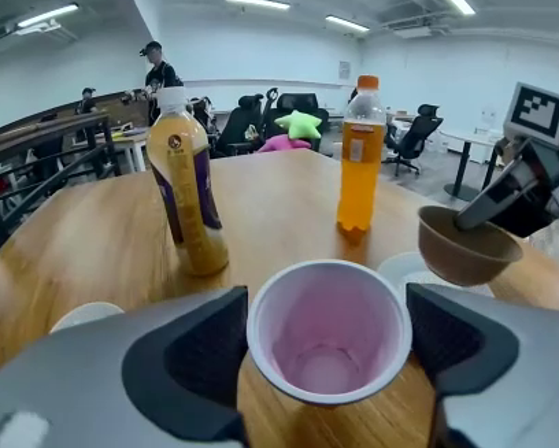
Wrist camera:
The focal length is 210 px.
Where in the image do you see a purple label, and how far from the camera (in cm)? (207, 180), 23.5cm
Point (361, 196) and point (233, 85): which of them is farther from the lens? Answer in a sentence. Point (233, 85) is the more distant one.
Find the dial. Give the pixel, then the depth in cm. I can't answer that: there isn't a dial in the photo.
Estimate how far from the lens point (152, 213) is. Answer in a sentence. The depth is 44.1cm.
